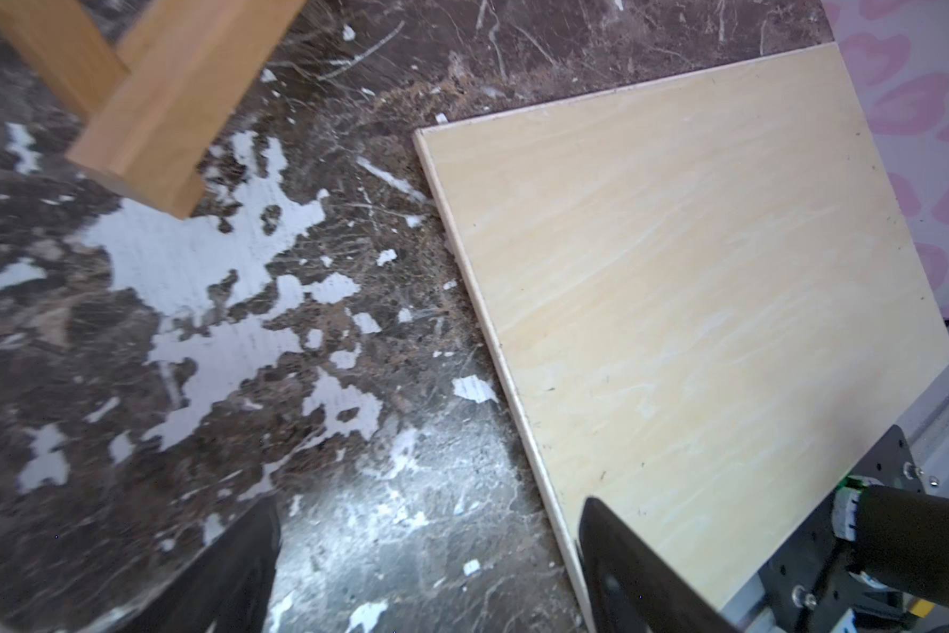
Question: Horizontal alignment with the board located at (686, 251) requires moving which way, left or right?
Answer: Right

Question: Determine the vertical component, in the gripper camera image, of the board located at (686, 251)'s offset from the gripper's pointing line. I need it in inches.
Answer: Up: 0.3in

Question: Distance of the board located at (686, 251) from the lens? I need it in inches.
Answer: 10.3in

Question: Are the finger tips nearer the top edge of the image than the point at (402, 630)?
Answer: Yes

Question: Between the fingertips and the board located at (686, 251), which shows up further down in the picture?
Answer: The fingertips

